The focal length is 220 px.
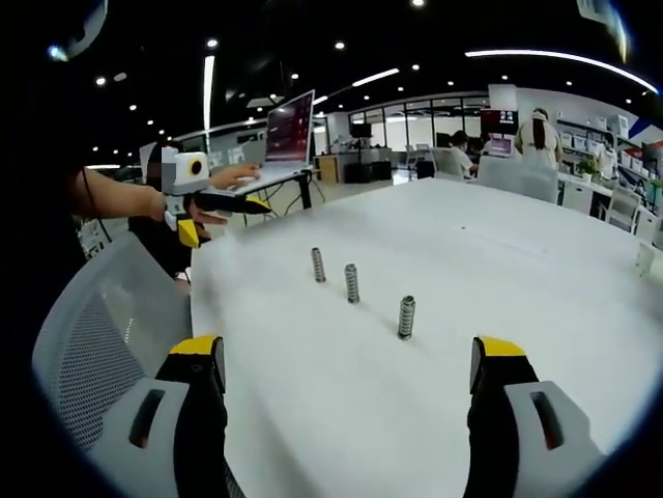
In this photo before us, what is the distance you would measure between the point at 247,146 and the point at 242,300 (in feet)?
18.848

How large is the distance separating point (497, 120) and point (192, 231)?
11.805 feet

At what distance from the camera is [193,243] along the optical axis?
0.211 meters

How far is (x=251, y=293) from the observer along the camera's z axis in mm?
346

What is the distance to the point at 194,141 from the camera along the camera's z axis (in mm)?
4380

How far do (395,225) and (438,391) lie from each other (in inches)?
17.03

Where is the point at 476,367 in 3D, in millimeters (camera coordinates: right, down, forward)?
(64, 57, 77)

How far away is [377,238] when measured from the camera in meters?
0.493

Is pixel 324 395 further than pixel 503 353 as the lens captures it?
Yes

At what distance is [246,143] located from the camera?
16.031 ft

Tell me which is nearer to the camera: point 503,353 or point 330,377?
point 503,353

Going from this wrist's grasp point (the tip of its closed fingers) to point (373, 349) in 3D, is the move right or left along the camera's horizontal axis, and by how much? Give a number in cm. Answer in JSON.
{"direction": "right", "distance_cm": 3.3}

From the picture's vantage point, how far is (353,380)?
0.626ft

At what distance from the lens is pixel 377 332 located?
24.8 centimetres

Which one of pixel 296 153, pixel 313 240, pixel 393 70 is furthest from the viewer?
pixel 393 70

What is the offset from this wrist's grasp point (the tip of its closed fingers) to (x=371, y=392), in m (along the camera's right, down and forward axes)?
(0.026, 0.078, 0.049)

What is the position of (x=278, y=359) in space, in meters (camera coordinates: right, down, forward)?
(-0.071, 0.130, 0.221)

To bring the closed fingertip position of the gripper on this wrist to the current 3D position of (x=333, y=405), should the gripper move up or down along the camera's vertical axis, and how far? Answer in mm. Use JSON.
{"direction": "down", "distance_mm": 87}

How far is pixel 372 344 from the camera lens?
0.758 ft

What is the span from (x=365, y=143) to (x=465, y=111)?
283.0 cm

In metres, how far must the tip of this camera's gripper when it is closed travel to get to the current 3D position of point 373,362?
0.108

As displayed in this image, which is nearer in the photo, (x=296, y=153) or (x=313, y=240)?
(x=313, y=240)

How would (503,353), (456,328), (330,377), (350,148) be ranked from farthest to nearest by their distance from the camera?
(350,148) → (456,328) → (330,377) → (503,353)

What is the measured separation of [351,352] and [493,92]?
217.07 inches

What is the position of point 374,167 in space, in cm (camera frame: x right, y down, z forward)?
(83.3, -188.6, 505.6)

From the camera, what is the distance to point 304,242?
1.688 ft

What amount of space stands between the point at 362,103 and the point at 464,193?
5893 mm
